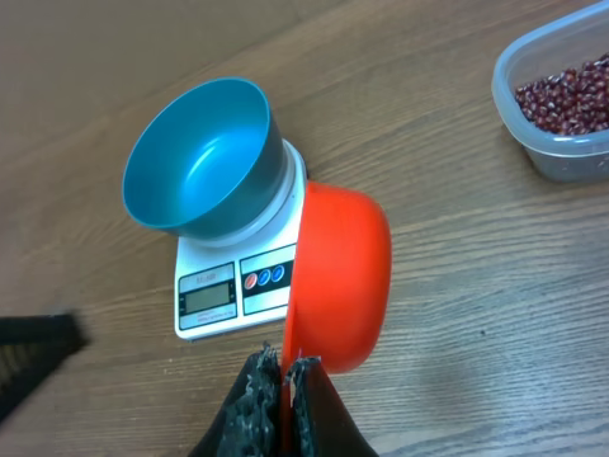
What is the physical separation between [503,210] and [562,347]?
0.112m

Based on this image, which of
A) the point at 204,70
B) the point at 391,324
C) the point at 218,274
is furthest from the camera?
the point at 204,70

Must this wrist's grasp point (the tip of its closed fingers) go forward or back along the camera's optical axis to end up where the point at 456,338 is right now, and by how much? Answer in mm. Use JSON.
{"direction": "forward", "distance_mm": 213}

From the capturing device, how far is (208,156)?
0.458m

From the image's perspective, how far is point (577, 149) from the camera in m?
0.264

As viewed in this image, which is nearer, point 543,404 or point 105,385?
point 543,404

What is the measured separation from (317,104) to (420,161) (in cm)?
15.9

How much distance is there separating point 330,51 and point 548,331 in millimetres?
405

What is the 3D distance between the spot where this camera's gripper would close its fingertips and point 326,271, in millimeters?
28

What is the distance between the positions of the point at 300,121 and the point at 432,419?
1.120ft

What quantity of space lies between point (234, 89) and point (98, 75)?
371 millimetres

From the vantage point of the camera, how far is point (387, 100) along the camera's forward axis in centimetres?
44.5

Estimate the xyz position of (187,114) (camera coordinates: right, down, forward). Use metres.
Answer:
(-0.125, -0.121, 0.434)

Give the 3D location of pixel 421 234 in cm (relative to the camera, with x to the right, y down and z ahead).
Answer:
(10.1, 0.5, 35.7)

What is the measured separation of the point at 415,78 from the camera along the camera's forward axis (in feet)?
1.451

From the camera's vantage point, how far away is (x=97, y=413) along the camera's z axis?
41.5 centimetres

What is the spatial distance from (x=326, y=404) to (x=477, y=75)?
42.1cm

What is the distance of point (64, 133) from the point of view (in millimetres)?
746

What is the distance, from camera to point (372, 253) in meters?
0.114

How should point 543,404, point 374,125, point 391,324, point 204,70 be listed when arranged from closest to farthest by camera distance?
point 543,404
point 391,324
point 374,125
point 204,70

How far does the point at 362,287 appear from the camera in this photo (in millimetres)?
110

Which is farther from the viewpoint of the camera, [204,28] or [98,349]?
[204,28]

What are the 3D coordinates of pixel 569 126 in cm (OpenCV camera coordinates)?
(18.8, -7.3, 29.4)

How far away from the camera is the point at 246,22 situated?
583mm

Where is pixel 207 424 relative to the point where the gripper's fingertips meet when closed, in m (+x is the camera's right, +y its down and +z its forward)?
(-0.083, 0.137, 0.263)

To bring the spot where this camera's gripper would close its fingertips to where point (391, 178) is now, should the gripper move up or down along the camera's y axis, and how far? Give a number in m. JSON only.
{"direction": "up", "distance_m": 0.082}

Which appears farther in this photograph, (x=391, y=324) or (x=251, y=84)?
(x=251, y=84)
